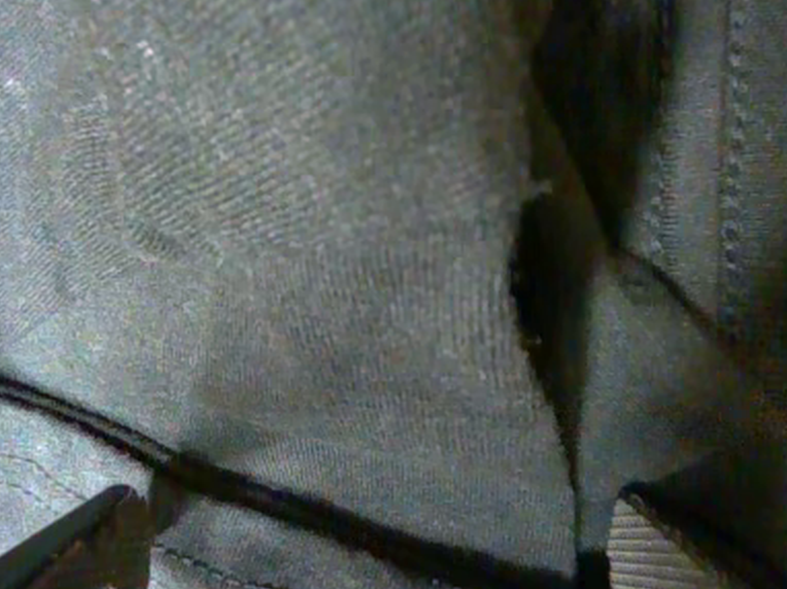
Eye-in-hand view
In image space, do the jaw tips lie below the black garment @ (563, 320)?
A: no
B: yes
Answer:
B: yes
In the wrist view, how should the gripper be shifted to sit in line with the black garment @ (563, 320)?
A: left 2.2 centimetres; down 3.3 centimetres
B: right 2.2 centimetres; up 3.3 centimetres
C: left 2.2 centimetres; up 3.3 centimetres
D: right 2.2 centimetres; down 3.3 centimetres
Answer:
B: right 2.2 centimetres; up 3.3 centimetres
